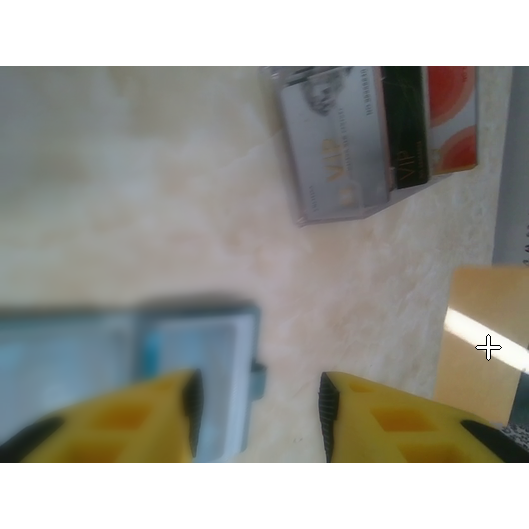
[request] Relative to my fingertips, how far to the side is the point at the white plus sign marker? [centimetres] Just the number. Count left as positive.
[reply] -10.5
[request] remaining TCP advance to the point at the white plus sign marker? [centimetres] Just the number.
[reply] 4.9
